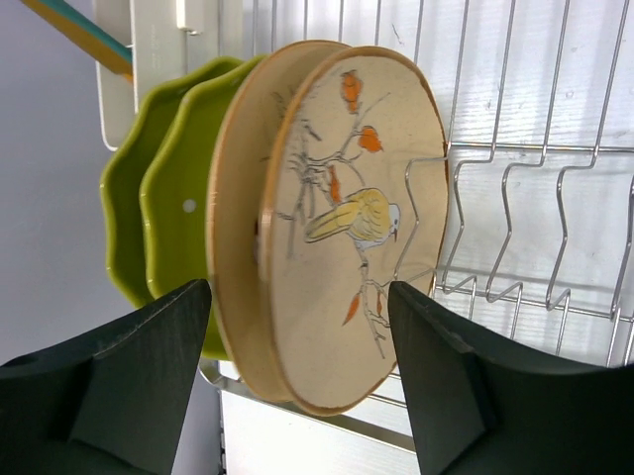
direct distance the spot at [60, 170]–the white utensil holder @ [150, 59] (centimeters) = 12.9
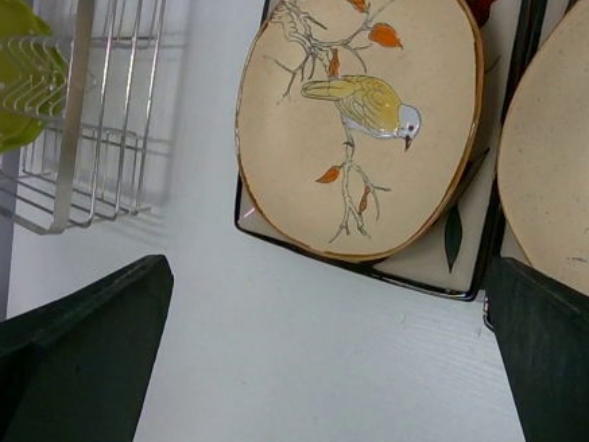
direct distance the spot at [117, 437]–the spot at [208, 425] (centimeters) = 39.5
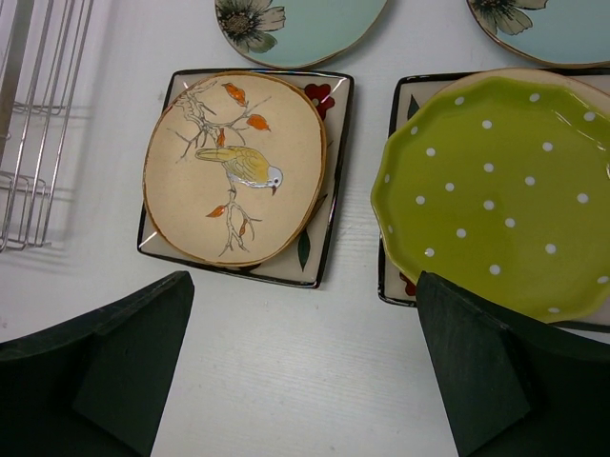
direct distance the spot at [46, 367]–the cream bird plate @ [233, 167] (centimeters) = 32.7
